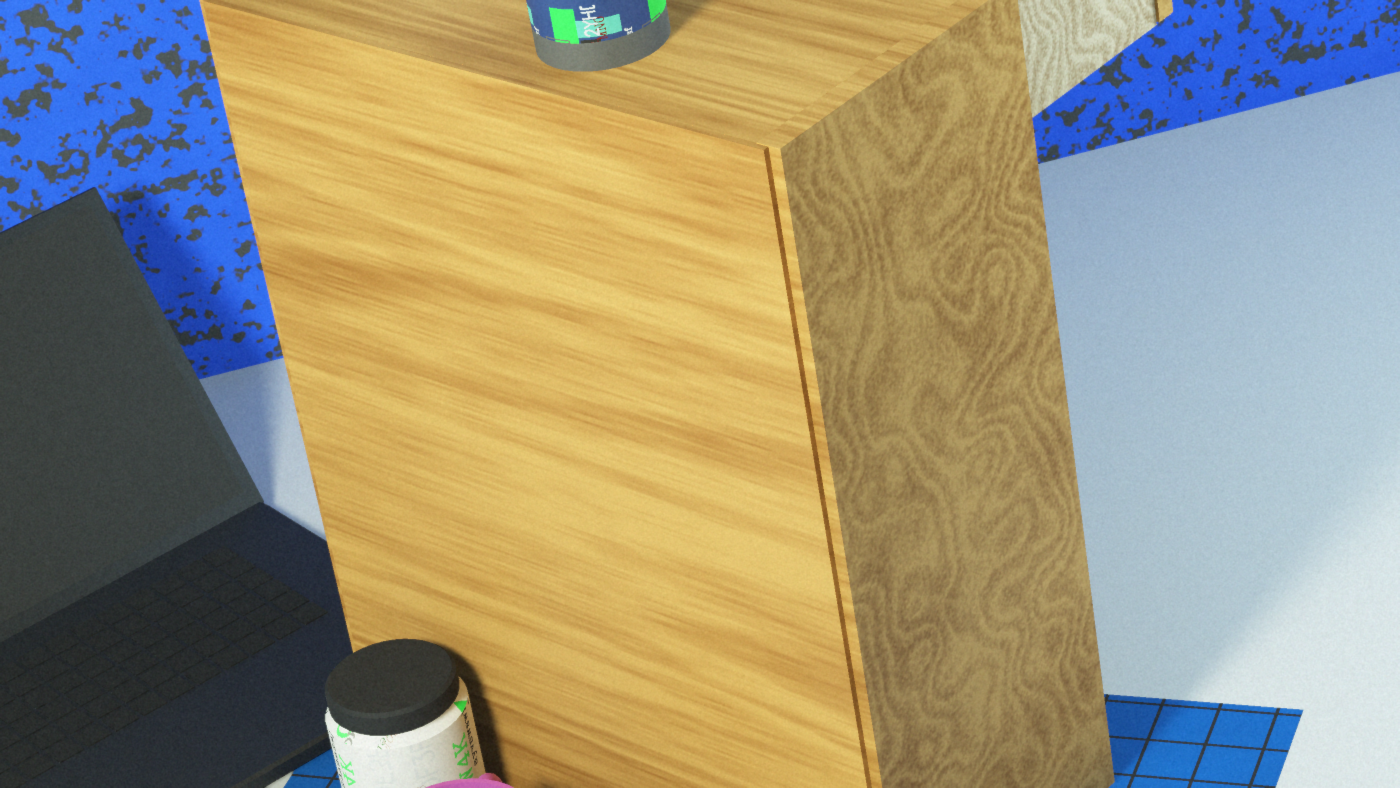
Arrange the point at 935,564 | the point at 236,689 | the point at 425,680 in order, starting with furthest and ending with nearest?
the point at 236,689 → the point at 425,680 → the point at 935,564

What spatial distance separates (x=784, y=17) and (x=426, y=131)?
0.186 m

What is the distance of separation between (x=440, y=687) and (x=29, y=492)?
0.419 metres

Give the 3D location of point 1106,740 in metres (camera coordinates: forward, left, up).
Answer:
(2.231, -0.214, -0.182)

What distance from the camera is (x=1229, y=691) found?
230.1 cm

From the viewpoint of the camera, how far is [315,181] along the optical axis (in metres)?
2.135

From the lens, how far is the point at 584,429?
208.9cm

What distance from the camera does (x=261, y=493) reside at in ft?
8.616

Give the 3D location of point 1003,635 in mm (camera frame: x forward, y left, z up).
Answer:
(2131, -153, -121)

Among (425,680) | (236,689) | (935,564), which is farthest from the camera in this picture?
(236,689)

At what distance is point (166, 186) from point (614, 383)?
2.326 feet

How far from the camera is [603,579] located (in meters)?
2.142

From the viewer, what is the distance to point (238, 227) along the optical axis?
2712 mm

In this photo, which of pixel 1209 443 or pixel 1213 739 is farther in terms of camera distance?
pixel 1209 443

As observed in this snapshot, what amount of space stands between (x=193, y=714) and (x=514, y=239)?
0.484m

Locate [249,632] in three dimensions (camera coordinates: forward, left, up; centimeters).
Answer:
(247.1, 26.3, -13.9)

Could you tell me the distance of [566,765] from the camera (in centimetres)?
224.8

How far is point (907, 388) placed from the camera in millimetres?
2015

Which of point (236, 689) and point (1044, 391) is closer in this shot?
point (1044, 391)

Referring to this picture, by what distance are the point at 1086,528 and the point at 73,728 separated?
593mm

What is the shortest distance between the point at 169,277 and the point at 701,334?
0.803 m

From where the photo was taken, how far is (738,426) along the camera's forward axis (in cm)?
200.8
